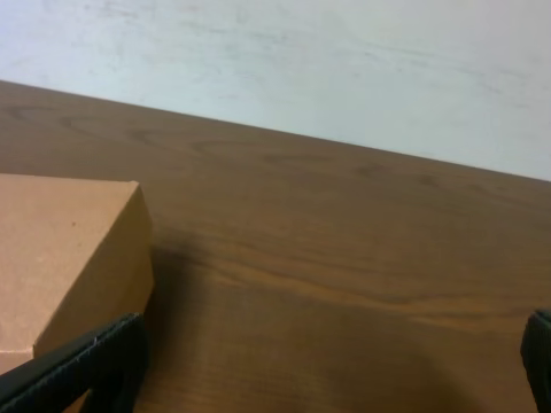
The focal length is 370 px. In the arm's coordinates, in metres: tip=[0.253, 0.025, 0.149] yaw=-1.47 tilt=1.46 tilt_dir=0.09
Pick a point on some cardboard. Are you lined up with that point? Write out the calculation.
Cardboard: at (56, 270)
Spot straight below the gripper: below the image
Error right in the image: about -0.123 m
Error up in the image: about 0.070 m
Image right, in the arm's axes = (cos(yaw), sin(yaw)) = (cos(-1.47), sin(-1.47)) = (0.101, -0.995)
Image up, in the arm's axes = (-sin(yaw), cos(yaw)) = (0.995, 0.101)
Move = error right * image right + error up * image up = -0.123 * (0.101, -0.995) + 0.070 * (0.995, 0.101) = (0.057, 0.129) m
Goal = tip + move = (0.253, 0.025) + (0.057, 0.129) = (0.310, 0.154) m
Distance to move = sqrt(0.057^2 + 0.129^2) = 0.141 m
Lined up (within 0.02 m)? 0.141 >= 0.02, so no
